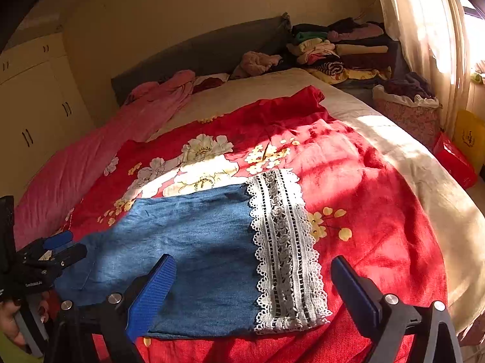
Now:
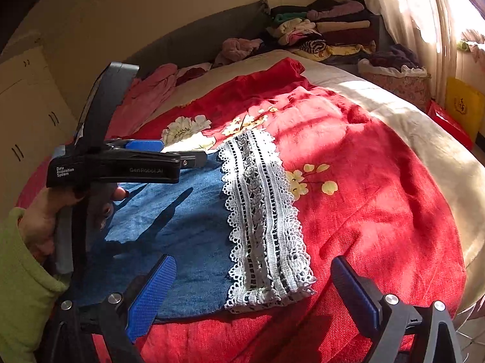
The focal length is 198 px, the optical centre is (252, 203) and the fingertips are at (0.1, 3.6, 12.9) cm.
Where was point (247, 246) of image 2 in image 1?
[273, 280]
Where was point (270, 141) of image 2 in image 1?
[295, 181]
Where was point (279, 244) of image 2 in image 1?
[303, 283]
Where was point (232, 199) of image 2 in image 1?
[259, 234]
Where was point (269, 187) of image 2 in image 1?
[294, 230]
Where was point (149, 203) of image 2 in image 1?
[175, 226]
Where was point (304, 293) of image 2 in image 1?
[320, 322]
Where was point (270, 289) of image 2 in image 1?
[295, 318]
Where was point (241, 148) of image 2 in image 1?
[268, 185]
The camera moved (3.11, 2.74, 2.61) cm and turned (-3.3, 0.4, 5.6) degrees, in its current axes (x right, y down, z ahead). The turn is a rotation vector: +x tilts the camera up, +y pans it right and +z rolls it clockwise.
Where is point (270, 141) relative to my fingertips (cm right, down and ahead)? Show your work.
In image 1: (295, 181)
Lens distortion: too large to triangulate
Depth by eye: about 23.2 cm
Right of the camera: about 2.1 cm
Down from the camera: about -7.6 cm
From the fingertips = (right, down, depth) - fingertips = (2.1, -7.6, 23.2) - (0.1, 3.6, 12.9) = (2.0, -11.2, 10.3) cm
Between the fingers? no
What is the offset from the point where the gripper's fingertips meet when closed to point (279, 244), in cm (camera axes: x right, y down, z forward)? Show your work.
In image 1: (303, 283)
Lens distortion: too large to triangulate
Depth by eye: about 13.6 cm
Right of the camera = (x - centre x) * depth / focal length = (279 - 252) * 13.6 / 198 = 1.9 cm
Down from the camera = (y - centre y) * depth / focal length = (244 - 203) * 13.6 / 198 = 2.8 cm
From the fingertips = (right, down, depth) - fingertips = (1.9, 2.8, 13.6) - (0.1, 3.6, 12.9) = (1.8, -0.8, 0.7) cm
Between the fingers? maybe
